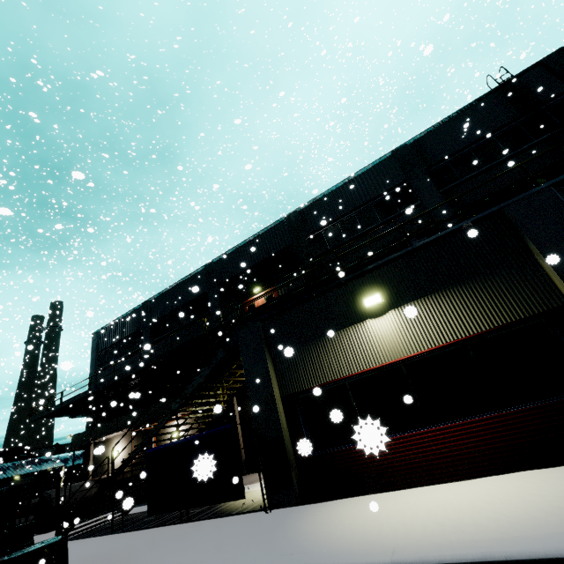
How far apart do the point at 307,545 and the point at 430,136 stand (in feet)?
64.4

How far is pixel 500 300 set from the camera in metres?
6.25

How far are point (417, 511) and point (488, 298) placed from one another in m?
4.54

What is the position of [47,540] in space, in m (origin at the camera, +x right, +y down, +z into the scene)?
(-4.33, 4.77, 5.20)

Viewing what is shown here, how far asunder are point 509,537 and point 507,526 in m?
0.40

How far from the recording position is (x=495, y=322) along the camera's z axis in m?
6.17

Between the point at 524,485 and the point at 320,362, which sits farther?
the point at 320,362

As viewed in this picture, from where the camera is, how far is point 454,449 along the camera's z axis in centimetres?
591

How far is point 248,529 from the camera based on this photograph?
19.5 feet

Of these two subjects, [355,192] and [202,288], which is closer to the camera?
[355,192]

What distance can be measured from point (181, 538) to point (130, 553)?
3.76 feet

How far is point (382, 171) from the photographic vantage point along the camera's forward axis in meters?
17.7

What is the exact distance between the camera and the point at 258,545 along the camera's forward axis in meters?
4.88

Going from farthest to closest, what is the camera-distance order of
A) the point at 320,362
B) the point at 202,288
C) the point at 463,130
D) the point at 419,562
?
the point at 202,288, the point at 463,130, the point at 320,362, the point at 419,562

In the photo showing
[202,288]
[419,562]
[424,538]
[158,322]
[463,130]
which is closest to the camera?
[419,562]

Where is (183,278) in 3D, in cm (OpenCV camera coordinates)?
(-849, -27, 2438)

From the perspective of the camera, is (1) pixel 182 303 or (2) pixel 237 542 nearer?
(2) pixel 237 542

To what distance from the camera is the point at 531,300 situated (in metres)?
5.97

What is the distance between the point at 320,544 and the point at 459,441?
3.61 m

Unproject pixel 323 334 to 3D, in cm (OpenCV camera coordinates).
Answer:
(120, 151, 811)

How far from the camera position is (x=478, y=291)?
6492mm

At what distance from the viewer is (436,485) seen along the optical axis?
5438 mm

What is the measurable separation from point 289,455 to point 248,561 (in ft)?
10.9
